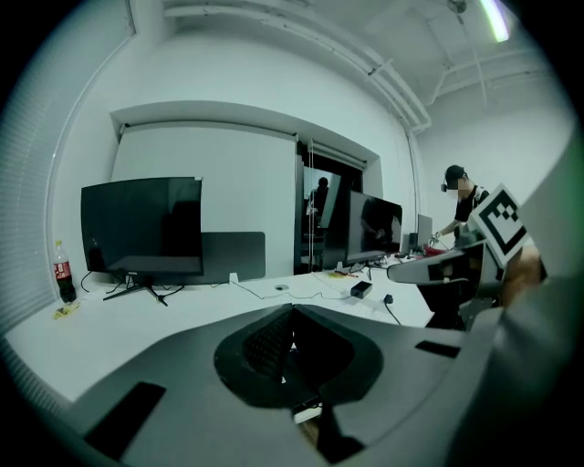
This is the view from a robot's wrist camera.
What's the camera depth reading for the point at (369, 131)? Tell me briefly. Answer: Close to 1.088 m.
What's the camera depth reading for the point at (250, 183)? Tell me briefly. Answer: Close to 0.821 m.
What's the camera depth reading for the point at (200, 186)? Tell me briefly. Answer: Close to 0.424 m.
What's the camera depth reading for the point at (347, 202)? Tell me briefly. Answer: Close to 0.637 m.
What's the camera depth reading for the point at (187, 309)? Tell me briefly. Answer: Close to 0.378 m.
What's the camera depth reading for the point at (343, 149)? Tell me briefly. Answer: Close to 1.097 m.
